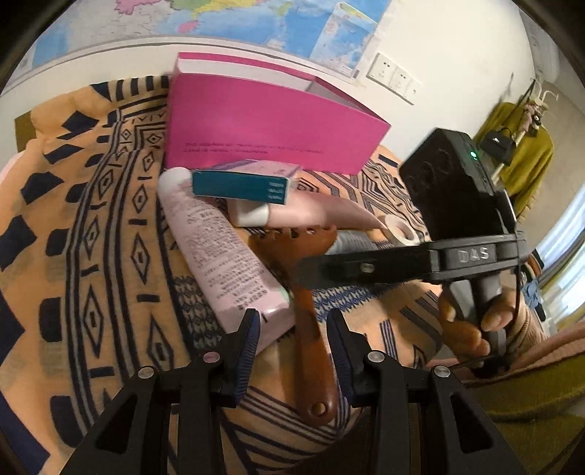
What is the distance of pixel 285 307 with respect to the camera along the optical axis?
0.450ft

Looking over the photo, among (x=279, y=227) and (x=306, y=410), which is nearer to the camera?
(x=306, y=410)

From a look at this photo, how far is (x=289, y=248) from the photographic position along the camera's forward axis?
156mm

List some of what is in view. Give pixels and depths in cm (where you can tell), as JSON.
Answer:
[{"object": "lilac tube", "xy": [219, 256], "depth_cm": 13.4}, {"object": "patterned cloth", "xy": [91, 256]}, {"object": "brown wooden fork", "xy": [311, 329], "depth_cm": 12.8}]

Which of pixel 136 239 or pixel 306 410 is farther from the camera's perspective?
pixel 136 239

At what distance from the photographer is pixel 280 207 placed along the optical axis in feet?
0.58

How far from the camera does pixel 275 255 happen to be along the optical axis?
159mm

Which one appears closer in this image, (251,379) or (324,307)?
(251,379)

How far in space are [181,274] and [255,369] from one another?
77 millimetres

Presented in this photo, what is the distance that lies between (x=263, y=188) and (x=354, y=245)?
0.10 m

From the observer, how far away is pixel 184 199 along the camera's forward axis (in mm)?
143

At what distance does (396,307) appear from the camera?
0.618 ft

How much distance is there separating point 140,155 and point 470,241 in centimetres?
30.4

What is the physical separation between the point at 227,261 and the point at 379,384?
0.11 m

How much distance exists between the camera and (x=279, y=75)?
34.1 centimetres

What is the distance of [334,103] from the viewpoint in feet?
0.69

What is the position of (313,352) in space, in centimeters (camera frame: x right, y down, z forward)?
(1.1, 5.4, 12.0)

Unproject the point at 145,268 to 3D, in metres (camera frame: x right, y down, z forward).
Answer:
(-0.100, 0.008, 0.128)
